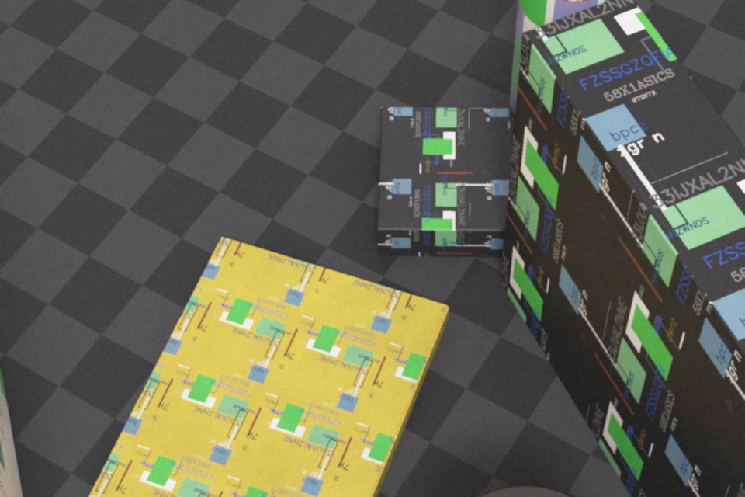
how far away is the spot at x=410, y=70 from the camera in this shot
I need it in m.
Looks like 0.955 m.
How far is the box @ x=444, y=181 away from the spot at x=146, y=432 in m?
~0.215 m
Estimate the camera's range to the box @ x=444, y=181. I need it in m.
Around 0.875 m.
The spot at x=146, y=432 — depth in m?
The depth is 0.809 m.
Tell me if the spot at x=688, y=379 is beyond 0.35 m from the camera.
yep
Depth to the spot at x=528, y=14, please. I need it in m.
Roughly 0.836 m from the viewpoint.
